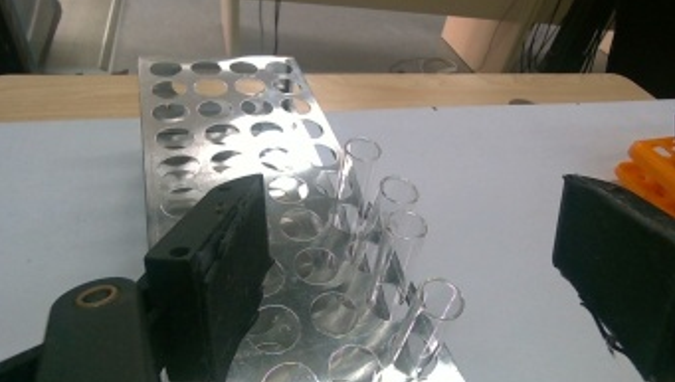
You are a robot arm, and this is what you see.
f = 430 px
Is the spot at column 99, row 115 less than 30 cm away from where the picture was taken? no
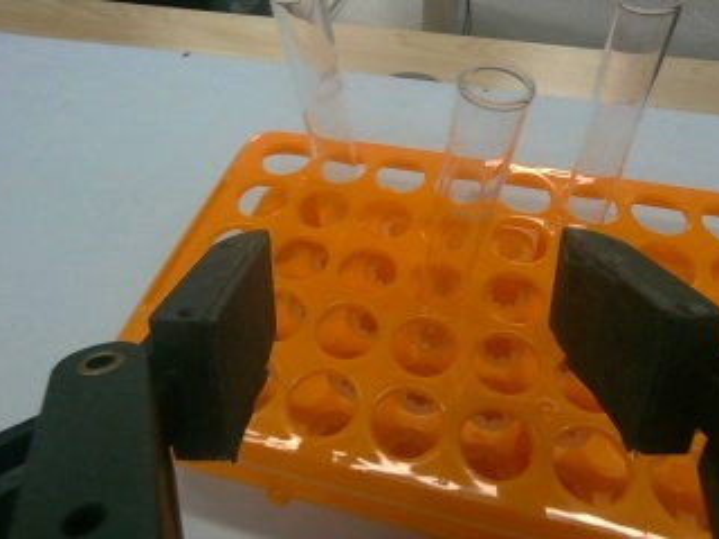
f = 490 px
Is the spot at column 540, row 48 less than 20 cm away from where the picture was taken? no
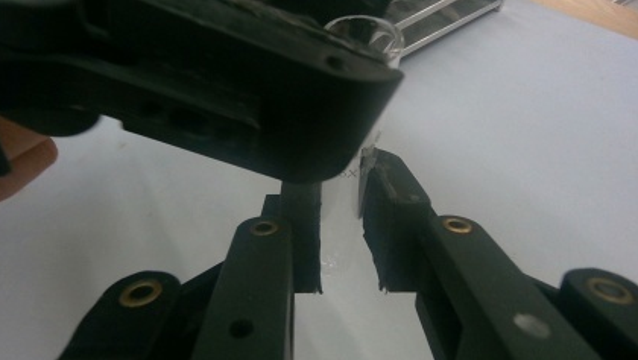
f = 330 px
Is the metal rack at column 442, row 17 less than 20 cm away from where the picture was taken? no
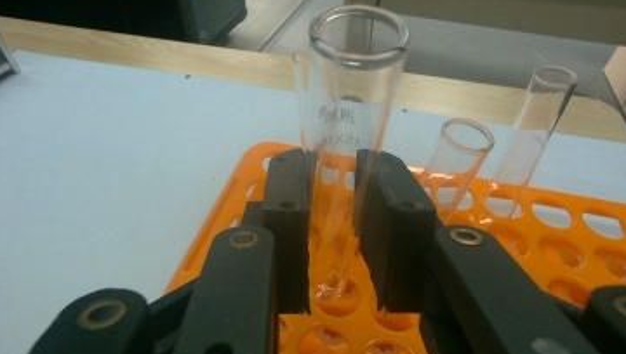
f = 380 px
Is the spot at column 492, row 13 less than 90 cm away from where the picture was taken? no
